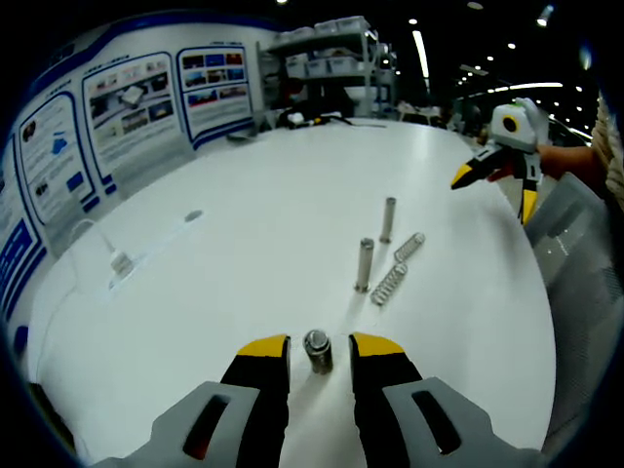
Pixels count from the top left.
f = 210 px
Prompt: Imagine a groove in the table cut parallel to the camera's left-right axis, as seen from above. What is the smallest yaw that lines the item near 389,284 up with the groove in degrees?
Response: 43

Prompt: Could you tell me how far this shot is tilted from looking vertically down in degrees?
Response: 53

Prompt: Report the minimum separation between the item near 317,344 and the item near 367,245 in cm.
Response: 7.7

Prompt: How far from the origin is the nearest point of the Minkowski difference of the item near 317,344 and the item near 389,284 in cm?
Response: 7.2

